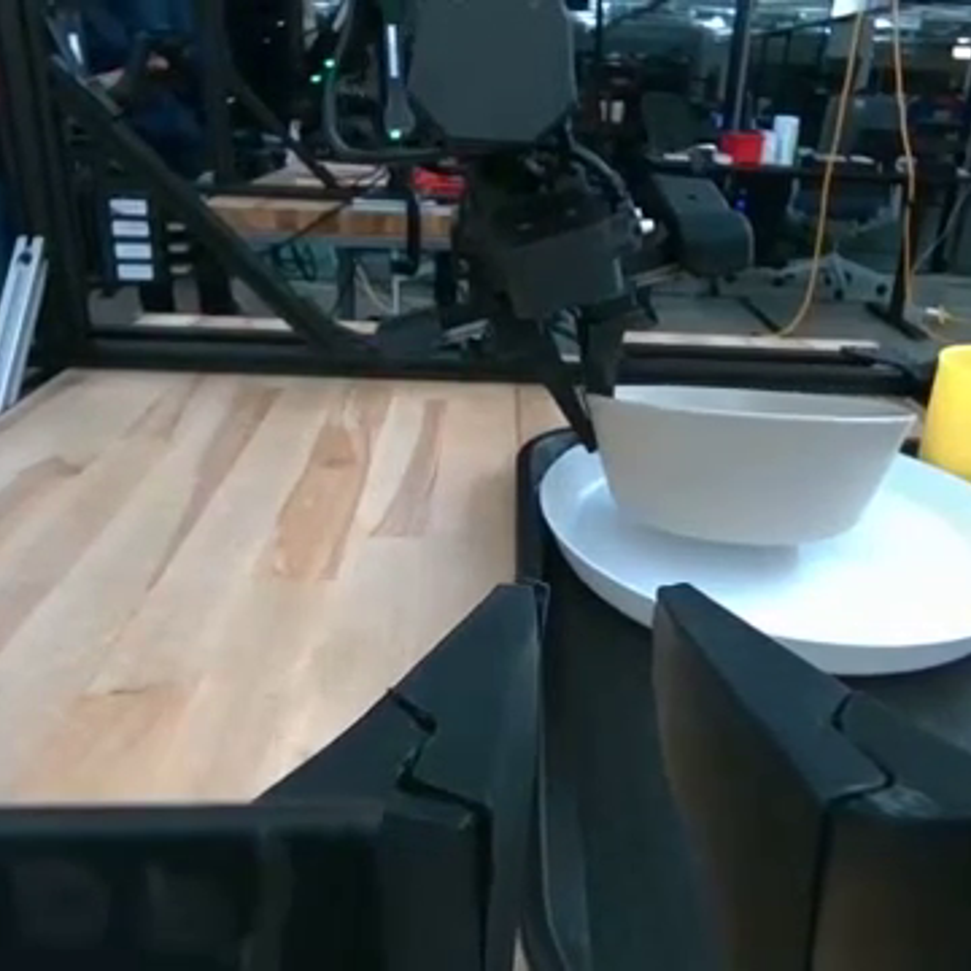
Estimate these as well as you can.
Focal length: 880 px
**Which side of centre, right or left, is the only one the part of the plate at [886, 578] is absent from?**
left

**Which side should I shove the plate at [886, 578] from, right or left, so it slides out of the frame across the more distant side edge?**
right

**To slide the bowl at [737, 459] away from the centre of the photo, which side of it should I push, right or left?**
left

